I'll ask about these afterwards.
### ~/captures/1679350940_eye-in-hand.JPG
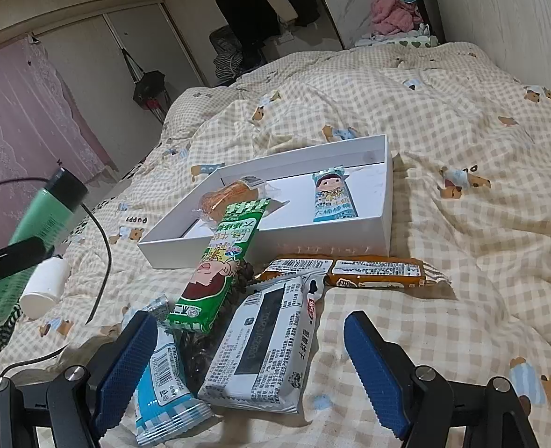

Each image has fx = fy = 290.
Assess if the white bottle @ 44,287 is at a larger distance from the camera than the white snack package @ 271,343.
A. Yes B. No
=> A
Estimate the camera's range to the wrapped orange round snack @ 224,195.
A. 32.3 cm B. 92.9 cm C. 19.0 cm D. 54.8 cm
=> A
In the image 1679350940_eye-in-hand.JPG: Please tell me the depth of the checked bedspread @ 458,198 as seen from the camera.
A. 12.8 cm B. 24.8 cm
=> B
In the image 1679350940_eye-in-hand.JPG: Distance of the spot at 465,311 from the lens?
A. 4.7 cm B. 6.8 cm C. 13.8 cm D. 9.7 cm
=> C
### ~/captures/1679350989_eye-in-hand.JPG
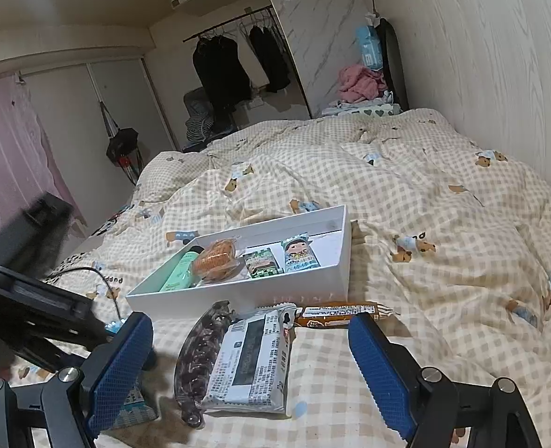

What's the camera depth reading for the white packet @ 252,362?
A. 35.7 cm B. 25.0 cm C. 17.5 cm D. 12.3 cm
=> C
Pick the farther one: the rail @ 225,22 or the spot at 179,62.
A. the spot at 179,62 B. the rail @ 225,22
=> A
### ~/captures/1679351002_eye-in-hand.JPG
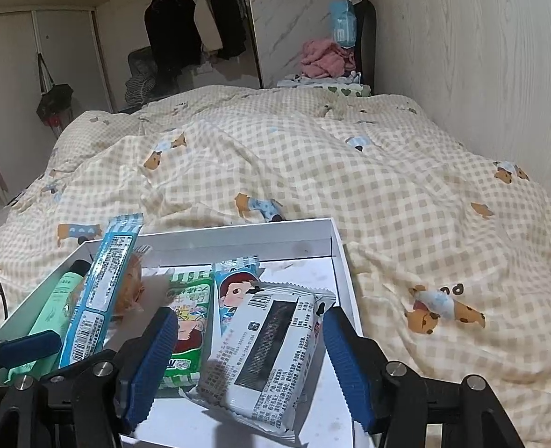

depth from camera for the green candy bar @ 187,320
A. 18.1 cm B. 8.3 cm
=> A
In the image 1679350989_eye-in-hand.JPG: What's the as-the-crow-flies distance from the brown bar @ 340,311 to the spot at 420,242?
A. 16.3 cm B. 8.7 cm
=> A
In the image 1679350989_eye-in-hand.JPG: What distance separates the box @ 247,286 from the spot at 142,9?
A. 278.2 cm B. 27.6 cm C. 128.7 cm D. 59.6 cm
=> A
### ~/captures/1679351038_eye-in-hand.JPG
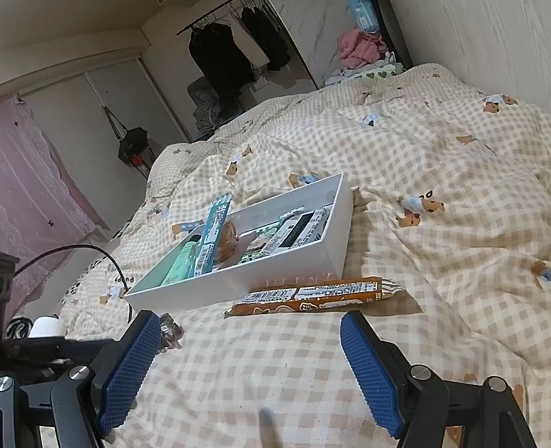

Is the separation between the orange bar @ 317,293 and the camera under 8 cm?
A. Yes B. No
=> B
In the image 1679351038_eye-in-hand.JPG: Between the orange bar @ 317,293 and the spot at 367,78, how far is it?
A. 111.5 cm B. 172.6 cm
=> A
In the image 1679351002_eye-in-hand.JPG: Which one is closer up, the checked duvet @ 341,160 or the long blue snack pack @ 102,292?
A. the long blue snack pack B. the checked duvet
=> A
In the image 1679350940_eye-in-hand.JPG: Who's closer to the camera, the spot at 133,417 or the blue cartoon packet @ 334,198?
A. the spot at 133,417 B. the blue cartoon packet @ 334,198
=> A
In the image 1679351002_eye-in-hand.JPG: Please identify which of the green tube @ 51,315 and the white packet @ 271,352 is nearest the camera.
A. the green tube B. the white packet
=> B
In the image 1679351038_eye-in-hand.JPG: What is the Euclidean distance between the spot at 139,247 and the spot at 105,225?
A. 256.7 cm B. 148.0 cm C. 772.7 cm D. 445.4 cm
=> B
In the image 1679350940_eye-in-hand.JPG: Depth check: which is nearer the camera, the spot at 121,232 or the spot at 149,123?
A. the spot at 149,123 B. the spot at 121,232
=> B
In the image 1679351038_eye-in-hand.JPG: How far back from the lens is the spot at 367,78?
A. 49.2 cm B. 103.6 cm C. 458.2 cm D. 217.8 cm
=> B
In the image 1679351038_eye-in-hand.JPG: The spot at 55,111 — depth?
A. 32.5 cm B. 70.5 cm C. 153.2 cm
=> C
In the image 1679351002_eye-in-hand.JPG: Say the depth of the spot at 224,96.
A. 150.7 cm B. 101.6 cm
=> B
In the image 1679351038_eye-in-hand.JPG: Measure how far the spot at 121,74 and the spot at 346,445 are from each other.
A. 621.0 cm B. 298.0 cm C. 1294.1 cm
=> B
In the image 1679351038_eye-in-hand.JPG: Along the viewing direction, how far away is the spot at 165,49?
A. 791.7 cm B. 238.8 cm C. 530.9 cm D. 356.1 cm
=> B
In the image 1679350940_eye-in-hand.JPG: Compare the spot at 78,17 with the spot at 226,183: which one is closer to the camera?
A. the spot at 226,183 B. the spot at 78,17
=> A
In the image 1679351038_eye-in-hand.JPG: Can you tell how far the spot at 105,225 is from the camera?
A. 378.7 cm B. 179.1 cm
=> B
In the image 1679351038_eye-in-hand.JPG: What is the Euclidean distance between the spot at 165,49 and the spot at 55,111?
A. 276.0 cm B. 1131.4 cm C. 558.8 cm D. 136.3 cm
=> D
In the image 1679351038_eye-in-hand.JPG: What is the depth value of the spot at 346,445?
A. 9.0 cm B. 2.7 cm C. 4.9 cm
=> A
